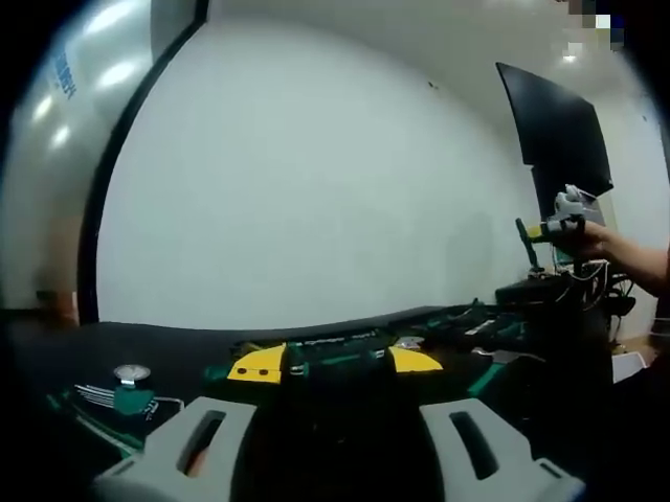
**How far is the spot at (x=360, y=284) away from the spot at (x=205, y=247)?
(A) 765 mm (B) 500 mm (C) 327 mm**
B

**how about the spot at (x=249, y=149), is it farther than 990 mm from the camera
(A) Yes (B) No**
B

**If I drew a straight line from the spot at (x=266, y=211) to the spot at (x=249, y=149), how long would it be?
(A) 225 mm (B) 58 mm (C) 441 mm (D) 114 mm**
A

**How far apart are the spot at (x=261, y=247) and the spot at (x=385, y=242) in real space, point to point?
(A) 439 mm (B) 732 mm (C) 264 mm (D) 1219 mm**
A

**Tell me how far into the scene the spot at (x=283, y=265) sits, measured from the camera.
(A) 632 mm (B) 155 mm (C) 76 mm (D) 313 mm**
A

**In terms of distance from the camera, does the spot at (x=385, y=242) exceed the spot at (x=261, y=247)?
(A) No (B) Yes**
B

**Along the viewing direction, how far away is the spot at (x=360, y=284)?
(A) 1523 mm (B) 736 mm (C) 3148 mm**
B

